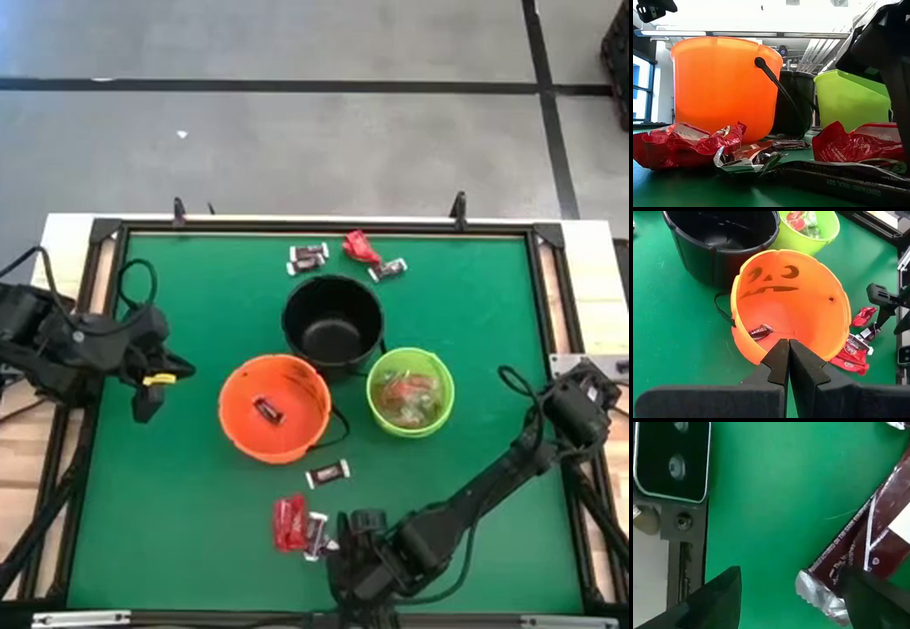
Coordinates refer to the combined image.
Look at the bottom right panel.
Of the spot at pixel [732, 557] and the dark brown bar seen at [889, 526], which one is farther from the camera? the spot at pixel [732, 557]
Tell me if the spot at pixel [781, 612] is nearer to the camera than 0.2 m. yep
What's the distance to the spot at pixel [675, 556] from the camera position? 0.126 m
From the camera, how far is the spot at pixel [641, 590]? 0.134 m
